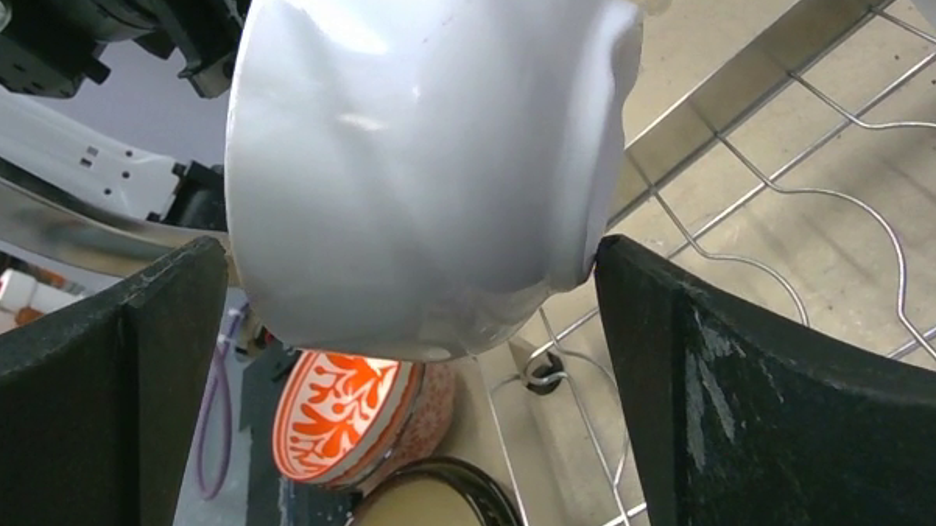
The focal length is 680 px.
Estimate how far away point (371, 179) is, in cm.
10.1
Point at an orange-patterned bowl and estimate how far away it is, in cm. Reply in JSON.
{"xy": [352, 400], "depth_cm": 41.9}
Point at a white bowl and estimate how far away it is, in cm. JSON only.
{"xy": [439, 61], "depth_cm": 10.0}
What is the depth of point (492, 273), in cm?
11.0
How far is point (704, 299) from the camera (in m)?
0.10
